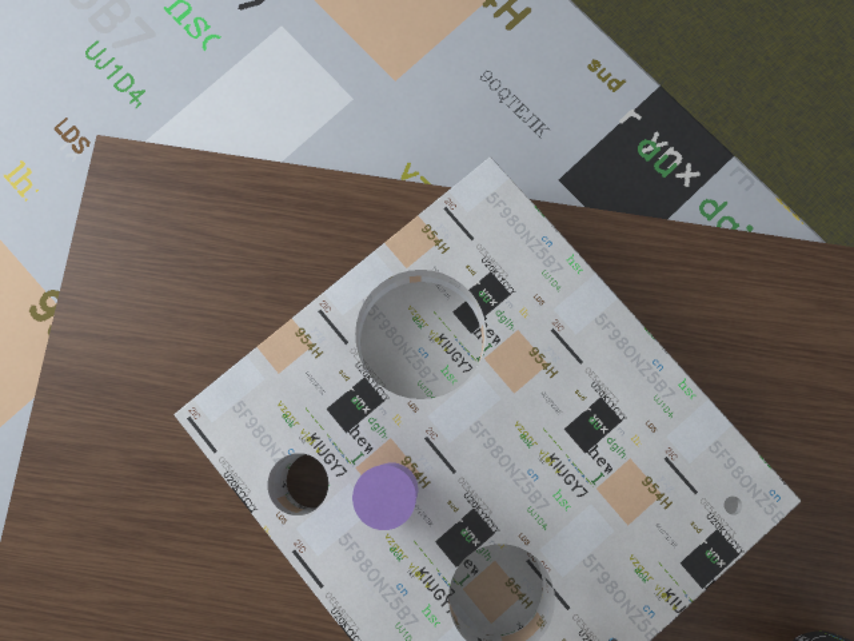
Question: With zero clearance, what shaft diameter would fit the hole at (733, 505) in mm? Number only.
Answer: 7

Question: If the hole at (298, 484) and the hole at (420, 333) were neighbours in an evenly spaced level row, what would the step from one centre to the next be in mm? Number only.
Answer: 74

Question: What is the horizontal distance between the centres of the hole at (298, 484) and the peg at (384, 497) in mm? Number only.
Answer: 36

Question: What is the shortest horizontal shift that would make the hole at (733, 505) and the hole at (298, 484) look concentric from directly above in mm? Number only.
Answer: 165

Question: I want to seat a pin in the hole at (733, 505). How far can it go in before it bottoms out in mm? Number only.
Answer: 4

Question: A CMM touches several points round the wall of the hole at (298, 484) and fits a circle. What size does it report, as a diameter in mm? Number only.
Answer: 23

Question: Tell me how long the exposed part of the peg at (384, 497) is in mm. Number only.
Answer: 49

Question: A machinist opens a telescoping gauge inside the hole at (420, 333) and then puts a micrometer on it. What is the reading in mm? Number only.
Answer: 51

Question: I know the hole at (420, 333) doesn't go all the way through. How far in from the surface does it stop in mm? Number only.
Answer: 23

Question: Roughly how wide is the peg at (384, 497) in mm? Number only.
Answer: 20

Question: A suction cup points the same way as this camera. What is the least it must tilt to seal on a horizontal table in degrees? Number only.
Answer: 9

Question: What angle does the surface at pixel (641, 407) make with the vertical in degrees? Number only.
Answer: 90

